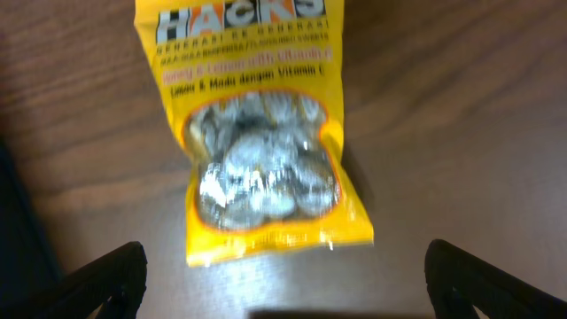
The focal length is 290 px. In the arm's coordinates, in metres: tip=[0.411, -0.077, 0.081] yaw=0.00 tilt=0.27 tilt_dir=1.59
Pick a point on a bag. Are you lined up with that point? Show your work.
Bag: pixel (258, 151)
Spot straight below the gripper: (281, 205)
Offset right in the image ≈ -0.012 m
Offset up in the image ≈ 0.030 m
Image right, in the arm's axes = (cos(yaw), sin(yaw)) = (cos(0.00), sin(0.00)) = (1.000, 0.000)
Image up, in the arm's axes = (-sin(yaw), cos(yaw)) = (0.000, 1.000)
Move = offset right × image right + offset up × image up = -0.012 × (1.000, 0.000) + 0.030 × (0.000, 1.000) = (-0.012, 0.030) m
Goal = tip + move = (0.411, -0.077) + (-0.012, 0.030) = (0.399, -0.047) m
Length of the move = √((-0.012)² + 0.030²) = 0.032 m
Lined up (within 0.02 m)? 0.032 ≥ 0.02, so no
